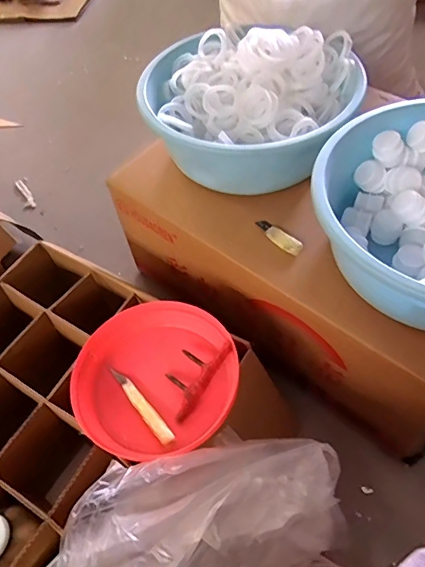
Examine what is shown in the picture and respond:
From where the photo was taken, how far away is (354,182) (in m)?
0.695

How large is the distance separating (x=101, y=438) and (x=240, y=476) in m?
0.193

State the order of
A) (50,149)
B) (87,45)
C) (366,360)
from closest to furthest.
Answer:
(366,360), (50,149), (87,45)

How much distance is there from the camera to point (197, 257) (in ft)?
2.576

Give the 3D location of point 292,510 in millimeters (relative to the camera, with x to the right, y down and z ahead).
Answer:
(90, 256, 509)

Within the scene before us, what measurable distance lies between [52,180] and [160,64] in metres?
0.619

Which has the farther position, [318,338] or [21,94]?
[21,94]

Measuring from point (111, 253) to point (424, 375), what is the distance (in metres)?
0.759

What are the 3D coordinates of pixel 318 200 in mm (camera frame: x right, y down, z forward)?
(134, -105, 572)

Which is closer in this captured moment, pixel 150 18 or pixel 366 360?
pixel 366 360

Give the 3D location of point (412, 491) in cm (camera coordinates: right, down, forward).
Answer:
(32.9, 34.3, 74.4)

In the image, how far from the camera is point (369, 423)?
0.754 meters

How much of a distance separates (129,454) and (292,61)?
667 millimetres

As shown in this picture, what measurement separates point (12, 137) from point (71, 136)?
178 millimetres

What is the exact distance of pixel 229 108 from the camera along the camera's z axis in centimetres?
75.1

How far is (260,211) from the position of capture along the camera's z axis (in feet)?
2.466

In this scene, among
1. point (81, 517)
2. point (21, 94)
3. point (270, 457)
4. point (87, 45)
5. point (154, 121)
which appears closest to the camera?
point (81, 517)

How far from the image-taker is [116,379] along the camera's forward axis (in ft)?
2.170

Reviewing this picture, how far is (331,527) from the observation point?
0.567 m

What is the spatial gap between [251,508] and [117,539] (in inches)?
6.01

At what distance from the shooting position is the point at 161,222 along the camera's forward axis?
0.794 metres

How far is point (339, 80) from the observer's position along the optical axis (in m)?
0.779

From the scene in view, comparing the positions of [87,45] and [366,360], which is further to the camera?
[87,45]
